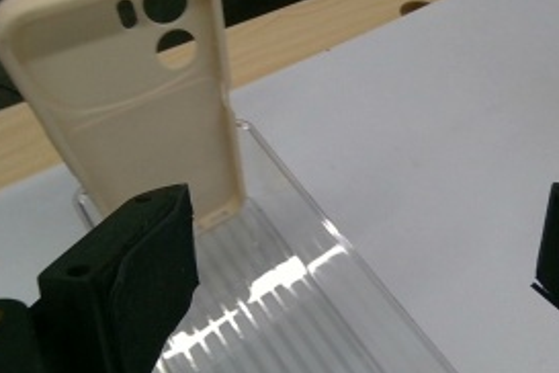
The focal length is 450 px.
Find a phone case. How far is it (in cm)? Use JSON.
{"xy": [123, 87], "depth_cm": 18.9}
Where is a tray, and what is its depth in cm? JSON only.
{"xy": [316, 310], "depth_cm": 27.3}
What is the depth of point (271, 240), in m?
0.294
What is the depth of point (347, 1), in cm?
48.3
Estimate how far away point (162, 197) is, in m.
0.093
